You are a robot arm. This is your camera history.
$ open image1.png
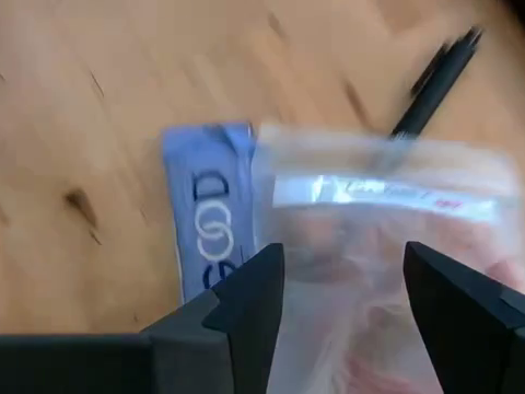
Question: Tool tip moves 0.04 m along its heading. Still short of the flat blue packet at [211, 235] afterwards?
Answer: No

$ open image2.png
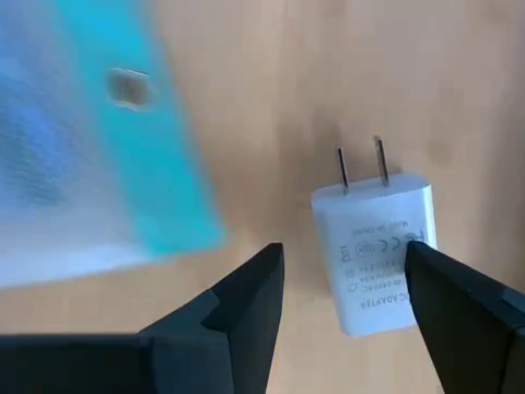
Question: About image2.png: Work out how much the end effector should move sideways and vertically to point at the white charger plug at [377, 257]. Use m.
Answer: right: 0.009 / up: 0.001

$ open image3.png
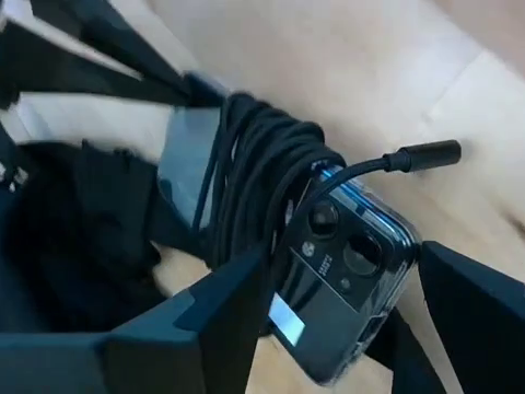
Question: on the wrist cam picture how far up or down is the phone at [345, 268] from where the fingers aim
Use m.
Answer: down: 0.006

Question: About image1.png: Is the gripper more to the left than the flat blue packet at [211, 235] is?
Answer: No

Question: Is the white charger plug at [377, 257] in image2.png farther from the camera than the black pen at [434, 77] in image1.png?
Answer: No

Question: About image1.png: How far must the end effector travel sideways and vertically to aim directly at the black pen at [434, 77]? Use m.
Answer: right: 0.041 / up: 0.051

